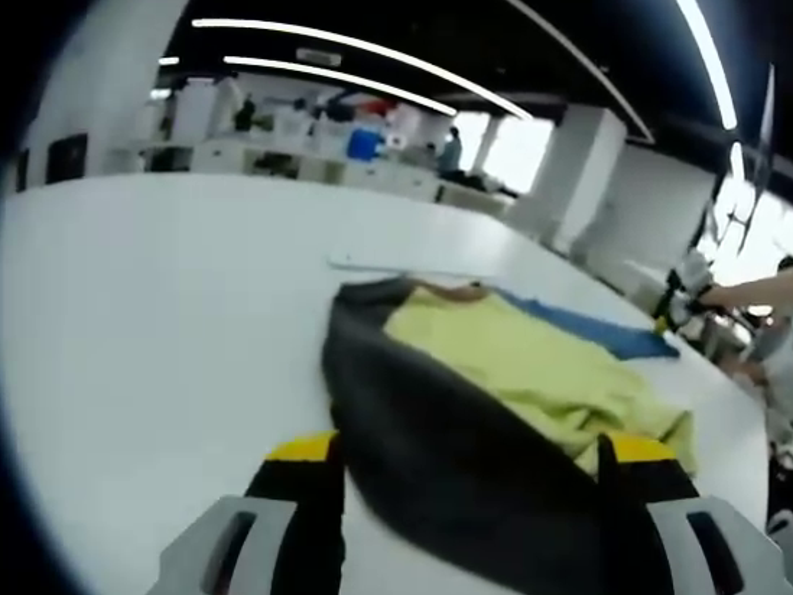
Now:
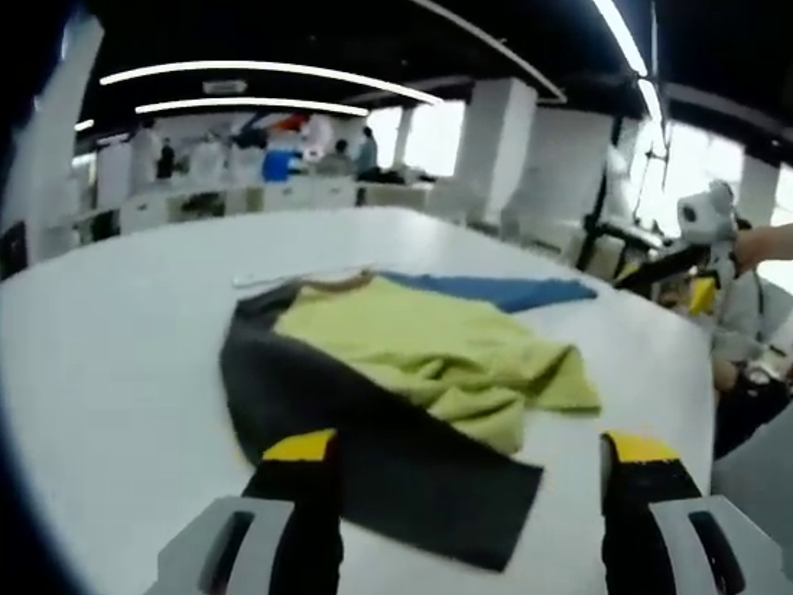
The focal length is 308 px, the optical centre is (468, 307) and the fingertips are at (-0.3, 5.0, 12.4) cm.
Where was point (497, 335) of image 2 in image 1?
[628, 389]
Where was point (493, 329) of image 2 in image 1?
[620, 381]
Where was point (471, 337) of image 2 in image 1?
[609, 388]
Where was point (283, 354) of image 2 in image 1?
[403, 364]
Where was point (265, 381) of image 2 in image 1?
[379, 391]
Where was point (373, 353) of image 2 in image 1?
[512, 387]
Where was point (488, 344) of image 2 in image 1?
[625, 398]
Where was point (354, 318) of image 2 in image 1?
[477, 337]
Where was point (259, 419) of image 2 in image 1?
[369, 435]
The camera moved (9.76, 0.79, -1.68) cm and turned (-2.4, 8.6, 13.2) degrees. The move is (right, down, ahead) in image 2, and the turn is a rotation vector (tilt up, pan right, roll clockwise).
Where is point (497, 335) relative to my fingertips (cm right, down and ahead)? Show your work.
Same point in image 1: (628, 389)
Lens distortion: too large to triangulate
Depth ~ 30.1 cm
Right of the camera = (x - centre x) * depth / focal length = (497 - 468) * 30.1 / 308 = 2.8 cm
Down from the camera = (y - centre y) * depth / focal length = (335 - 307) * 30.1 / 308 = 2.7 cm
From the fingertips = (right, down, depth) - fingertips = (2.8, 2.7, 30.1) - (-0.3, 5.0, 12.4) = (3.1, -2.3, 17.7) cm
Would closing now pinch that exact spot? no
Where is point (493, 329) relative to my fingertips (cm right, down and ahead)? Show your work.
Same point in image 1: (620, 381)
Lens distortion: too large to triangulate
Depth ~ 32.2 cm
Right of the camera = (x - centre x) * depth / focal length = (493 - 468) * 32.2 / 308 = 2.6 cm
Down from the camera = (y - centre y) * depth / focal length = (329 - 307) * 32.2 / 308 = 2.3 cm
From the fingertips = (right, down, depth) - fingertips = (2.6, 2.3, 32.2) - (-0.3, 5.0, 12.4) = (2.9, -2.7, 19.8) cm
Would closing now pinch that exact spot? no
